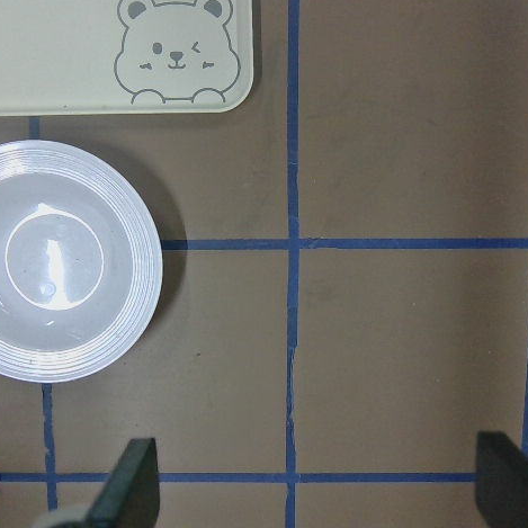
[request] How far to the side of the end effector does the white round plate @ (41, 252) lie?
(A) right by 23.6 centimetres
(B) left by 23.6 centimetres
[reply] (B)
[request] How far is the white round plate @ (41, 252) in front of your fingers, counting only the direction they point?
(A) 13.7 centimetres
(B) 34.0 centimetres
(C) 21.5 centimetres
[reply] (B)
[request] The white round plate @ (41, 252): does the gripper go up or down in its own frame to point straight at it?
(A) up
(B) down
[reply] (A)
